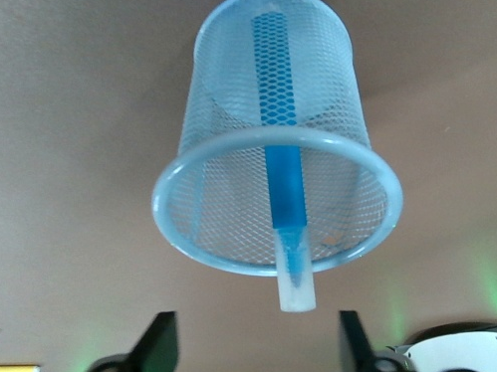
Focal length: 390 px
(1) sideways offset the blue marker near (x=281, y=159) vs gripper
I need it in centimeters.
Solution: right: 1.0
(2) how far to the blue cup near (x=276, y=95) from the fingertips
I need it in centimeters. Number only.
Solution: 9.6
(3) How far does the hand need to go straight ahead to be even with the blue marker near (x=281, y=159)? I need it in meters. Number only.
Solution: 0.007
